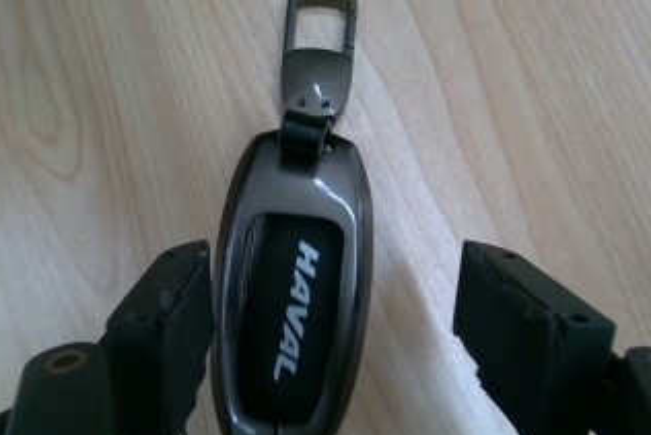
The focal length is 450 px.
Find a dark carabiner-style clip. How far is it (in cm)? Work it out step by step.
Position in the image: (316, 67)
Edge pixels: (285, 54), (351, 60)
Apparent size = sqrt((351 - 285)**2 + (60 - 54)**2) = 66 px
Physical size ~ 1.9 cm
Distance = focal length * physical size / apparent size = 450 * 1.9 / 66 = 13.0 cm
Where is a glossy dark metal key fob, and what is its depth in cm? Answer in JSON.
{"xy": [295, 242], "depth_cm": 11.8}
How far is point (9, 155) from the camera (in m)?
0.14
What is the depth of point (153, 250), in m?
0.13
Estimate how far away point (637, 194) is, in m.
0.13
